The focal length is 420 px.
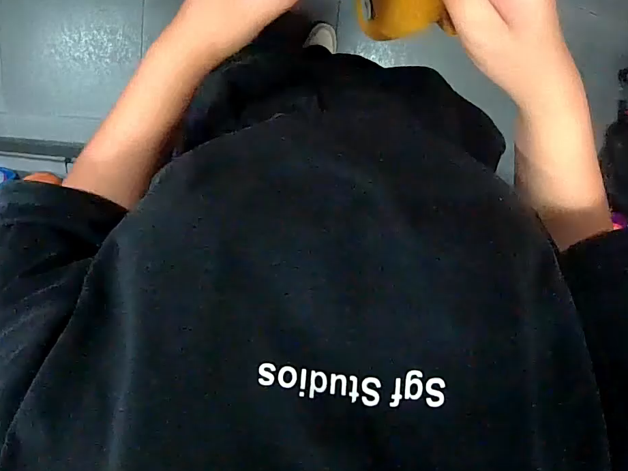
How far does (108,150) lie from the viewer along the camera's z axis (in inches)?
10.86

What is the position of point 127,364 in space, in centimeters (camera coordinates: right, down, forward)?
(-7.8, 5.7, 16.1)

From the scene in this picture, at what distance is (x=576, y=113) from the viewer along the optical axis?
0.705 feet

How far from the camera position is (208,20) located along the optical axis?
243mm

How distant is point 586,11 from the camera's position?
117.0cm

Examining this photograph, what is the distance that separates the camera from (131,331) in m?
0.166

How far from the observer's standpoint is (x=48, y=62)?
113.7 cm

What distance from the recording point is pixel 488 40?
0.584 feet

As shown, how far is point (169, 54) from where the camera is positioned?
258 millimetres

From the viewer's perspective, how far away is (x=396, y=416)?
0.163 metres
